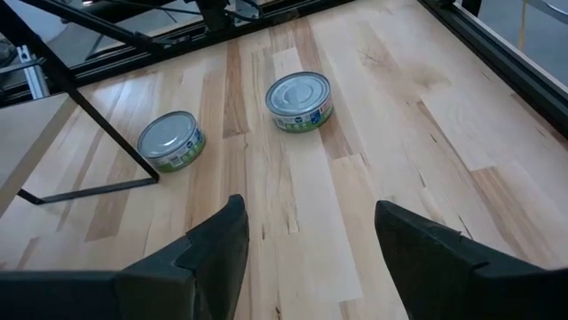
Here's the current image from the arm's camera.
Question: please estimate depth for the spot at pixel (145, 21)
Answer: 77.6 centimetres.

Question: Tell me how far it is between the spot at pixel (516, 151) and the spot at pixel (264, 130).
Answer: 28.2 centimetres.

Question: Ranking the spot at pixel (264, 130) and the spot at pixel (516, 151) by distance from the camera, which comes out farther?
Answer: The spot at pixel (264, 130).

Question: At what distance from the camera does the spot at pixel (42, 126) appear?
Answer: 24.7 centimetres.

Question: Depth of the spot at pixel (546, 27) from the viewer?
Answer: 161.8 centimetres.

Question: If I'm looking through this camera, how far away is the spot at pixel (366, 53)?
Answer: 44.3 centimetres.

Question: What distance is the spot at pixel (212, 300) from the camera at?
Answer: 7.0 centimetres.

